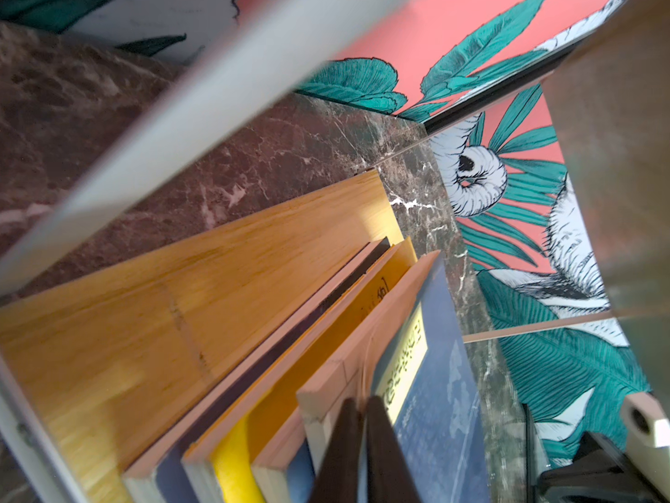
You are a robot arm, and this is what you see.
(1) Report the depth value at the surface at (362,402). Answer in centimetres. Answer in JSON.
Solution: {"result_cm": 10.6}
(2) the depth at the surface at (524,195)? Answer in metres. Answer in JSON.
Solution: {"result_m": 0.678}
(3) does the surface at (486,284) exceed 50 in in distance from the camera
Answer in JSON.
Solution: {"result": false}
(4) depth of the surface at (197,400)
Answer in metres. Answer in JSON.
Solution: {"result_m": 0.133}
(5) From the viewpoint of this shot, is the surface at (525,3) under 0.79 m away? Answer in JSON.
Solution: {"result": true}
